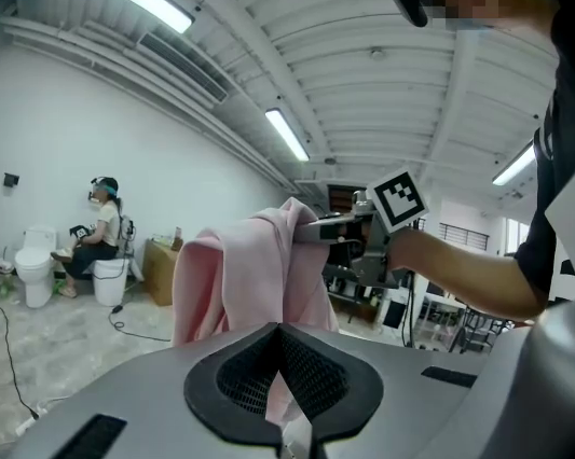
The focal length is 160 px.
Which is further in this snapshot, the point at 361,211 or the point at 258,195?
the point at 258,195

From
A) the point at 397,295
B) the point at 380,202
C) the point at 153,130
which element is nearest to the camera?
the point at 380,202

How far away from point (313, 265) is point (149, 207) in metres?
2.535

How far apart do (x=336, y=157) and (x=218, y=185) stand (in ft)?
7.586

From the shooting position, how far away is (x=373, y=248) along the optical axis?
19.3 cm

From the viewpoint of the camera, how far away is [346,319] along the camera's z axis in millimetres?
2592

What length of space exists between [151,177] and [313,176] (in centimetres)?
329.7

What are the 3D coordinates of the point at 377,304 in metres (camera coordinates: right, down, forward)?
(1.730, 1.395, 2.757)

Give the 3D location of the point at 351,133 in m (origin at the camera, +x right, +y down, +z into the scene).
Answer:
(0.981, -1.484, 2.289)

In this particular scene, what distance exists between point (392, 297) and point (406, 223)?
279.4 centimetres

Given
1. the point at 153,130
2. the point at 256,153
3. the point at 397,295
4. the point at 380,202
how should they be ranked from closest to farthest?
the point at 380,202 → the point at 153,130 → the point at 397,295 → the point at 256,153

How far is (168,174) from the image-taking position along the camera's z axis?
200.4 cm

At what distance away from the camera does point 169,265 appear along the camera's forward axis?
1.505m

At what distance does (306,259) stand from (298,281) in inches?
1.36

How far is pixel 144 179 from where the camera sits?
171.1 centimetres

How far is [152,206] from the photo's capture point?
1.872 meters

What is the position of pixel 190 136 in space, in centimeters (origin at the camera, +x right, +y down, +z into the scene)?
(-149.5, -151.1, 217.8)

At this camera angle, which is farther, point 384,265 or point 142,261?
point 142,261

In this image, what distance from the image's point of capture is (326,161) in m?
2.629

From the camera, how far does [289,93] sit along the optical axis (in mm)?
1652

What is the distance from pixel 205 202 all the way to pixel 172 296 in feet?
5.485

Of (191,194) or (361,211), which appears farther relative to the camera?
(191,194)

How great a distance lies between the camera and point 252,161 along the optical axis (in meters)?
3.236
